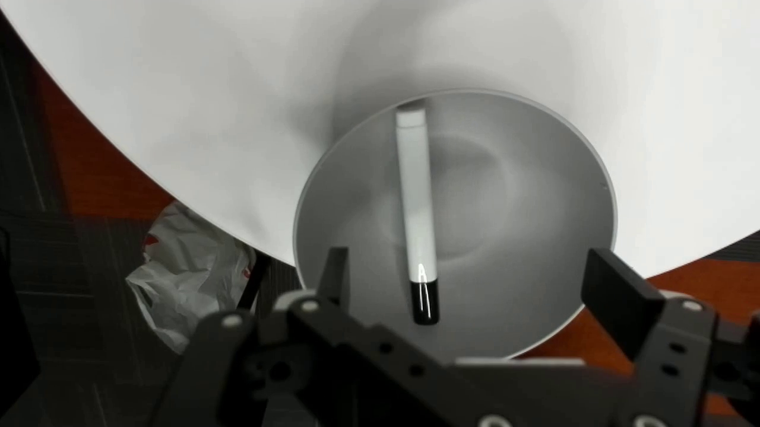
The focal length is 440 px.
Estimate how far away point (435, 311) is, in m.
0.288
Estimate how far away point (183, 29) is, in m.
0.240
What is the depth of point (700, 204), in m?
0.304
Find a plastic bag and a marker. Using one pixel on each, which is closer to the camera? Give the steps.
Plastic bag: at (196, 272), depth: about 92.0 cm
Marker: at (419, 201), depth: about 25.5 cm
Comparison: 25.5 < 92.0
Answer: marker
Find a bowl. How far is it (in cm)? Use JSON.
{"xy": [534, 190], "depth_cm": 27.3}
